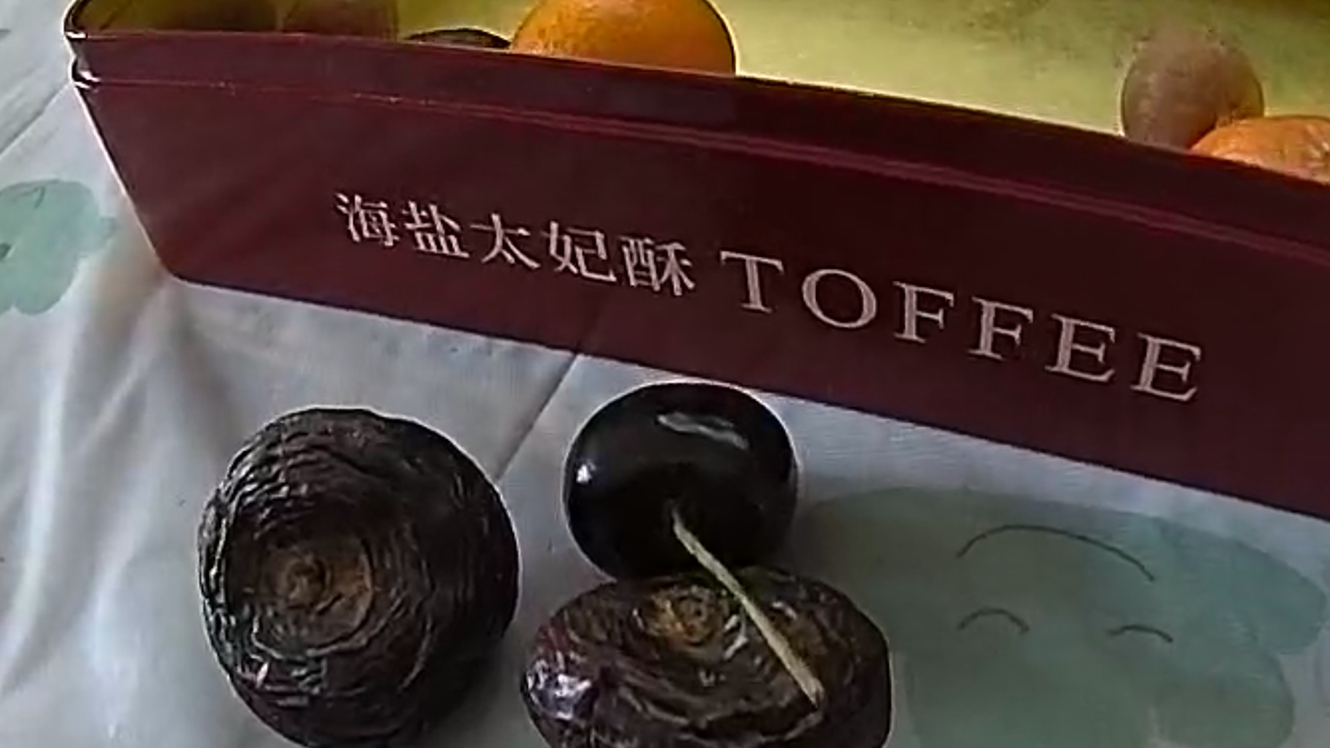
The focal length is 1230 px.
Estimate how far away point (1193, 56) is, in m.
0.178
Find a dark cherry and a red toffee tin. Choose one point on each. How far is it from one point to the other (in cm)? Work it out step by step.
Dark cherry: at (682, 475), depth: about 13.9 cm
Red toffee tin: at (894, 322), depth: about 15.1 cm
Gap across the image: about 3.2 cm
Depth gap = 15.1 - 13.9 = 1.2 cm
Straight-line distance = sqrt(gap across the image^2 + depth gap^2) = sqrt(3.2^2 + 1.2^2) = 3.4 cm
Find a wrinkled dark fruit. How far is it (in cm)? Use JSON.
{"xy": [708, 711], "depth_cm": 11.4}
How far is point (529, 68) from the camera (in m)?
0.137
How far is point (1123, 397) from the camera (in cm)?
14.9
